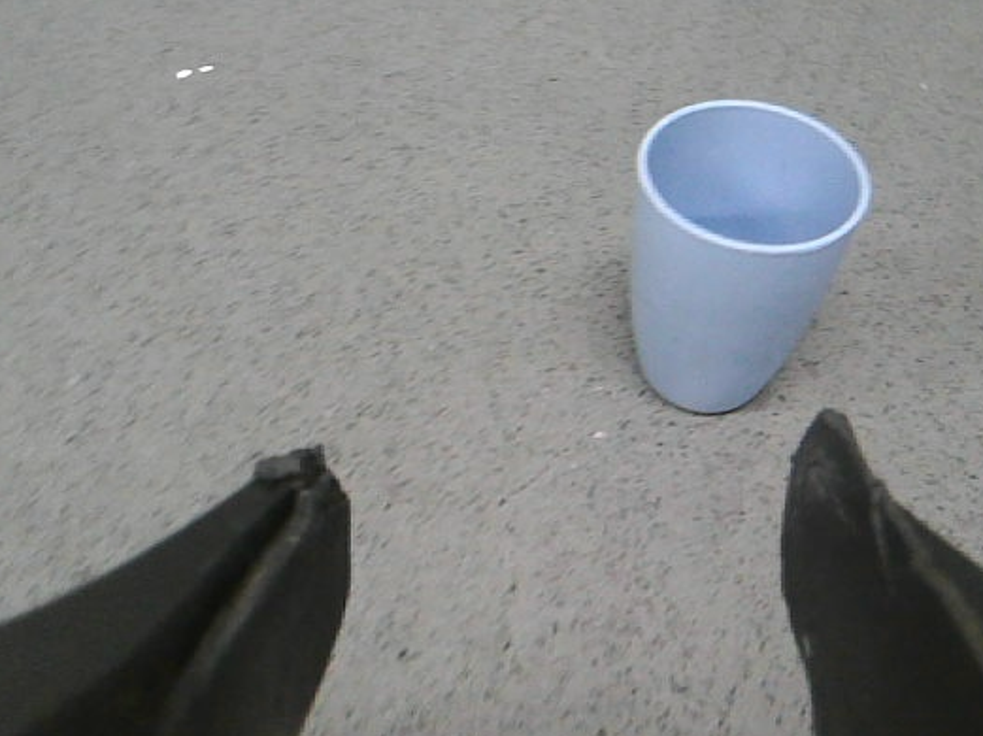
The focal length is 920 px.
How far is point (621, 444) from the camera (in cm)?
36.1
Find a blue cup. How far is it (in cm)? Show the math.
Location: (757, 193)
Edge pixels: (739, 407), (759, 102)
Apparent size = √((759 − 739)² + (407 − 102)²) = 306 px
Actual size ≈ 11.8 cm
Distance = focal length × actual size / apparent size = 920 × 11.8 / 306 = 35.5 cm
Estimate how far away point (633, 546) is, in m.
0.333
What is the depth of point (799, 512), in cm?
11.1
